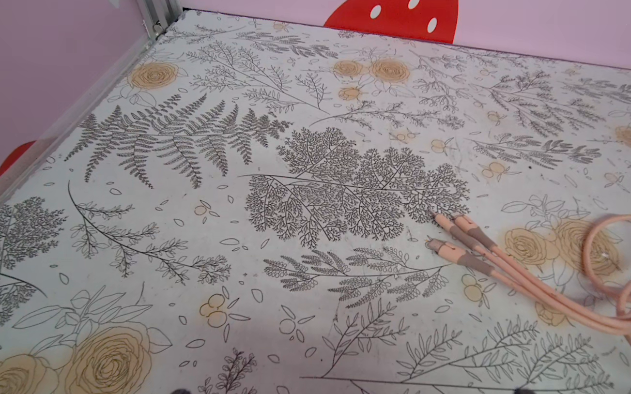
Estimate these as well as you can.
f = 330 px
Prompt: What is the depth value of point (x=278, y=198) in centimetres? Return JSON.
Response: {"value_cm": 22.5}

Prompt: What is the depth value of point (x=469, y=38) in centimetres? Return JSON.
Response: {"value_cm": 38.3}

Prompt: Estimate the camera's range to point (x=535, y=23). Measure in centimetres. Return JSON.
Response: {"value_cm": 35.5}

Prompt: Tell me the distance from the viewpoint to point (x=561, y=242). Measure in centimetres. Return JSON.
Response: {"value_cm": 19.4}

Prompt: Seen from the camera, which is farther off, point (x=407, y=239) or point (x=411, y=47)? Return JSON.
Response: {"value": "point (x=411, y=47)"}

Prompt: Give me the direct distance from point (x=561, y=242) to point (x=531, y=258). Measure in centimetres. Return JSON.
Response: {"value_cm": 2.8}

